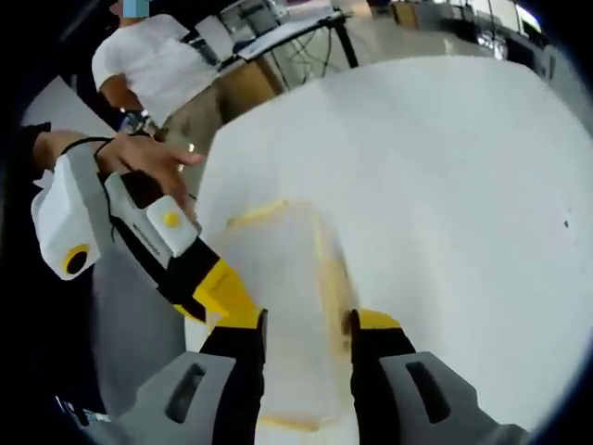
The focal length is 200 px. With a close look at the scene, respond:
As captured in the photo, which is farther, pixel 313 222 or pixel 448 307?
pixel 313 222

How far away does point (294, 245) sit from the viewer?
0.221 m

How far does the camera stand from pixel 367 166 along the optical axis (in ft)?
0.741

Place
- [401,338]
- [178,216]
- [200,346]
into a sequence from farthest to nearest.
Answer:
[200,346]
[178,216]
[401,338]

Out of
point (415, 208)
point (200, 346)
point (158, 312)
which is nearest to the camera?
point (415, 208)

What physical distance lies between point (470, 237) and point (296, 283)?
7.44 inches

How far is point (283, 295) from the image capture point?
0.660ft

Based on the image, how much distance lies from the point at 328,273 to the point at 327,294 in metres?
0.022

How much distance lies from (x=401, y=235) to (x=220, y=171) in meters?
0.340

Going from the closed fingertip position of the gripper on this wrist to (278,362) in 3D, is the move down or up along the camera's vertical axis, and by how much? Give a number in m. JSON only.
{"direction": "down", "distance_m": 0.090}

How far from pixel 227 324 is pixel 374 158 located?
0.232m

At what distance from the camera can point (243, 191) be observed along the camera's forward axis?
30.1cm

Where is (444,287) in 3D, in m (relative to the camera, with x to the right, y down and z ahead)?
(0.128, 0.058, 0.139)

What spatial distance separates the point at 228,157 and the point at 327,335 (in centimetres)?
37.0

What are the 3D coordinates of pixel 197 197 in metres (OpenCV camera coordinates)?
(-0.218, -0.055, 0.360)

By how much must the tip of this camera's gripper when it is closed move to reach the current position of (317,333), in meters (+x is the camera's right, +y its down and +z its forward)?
(0.002, 0.050, 0.042)

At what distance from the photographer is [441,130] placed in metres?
0.201

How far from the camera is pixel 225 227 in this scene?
284mm

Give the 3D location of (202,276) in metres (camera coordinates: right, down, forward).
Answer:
(-0.057, 0.029, 0.097)

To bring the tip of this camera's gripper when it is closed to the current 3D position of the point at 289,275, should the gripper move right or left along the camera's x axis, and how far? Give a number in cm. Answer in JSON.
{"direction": "left", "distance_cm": 2.7}

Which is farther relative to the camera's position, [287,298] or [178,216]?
[287,298]

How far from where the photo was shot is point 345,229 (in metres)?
0.204

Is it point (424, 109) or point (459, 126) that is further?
point (424, 109)

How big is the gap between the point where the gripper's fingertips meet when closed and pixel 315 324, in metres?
0.063

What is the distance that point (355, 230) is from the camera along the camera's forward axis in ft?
0.652

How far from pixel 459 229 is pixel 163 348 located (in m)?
0.446

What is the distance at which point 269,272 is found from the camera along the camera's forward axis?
0.220 meters
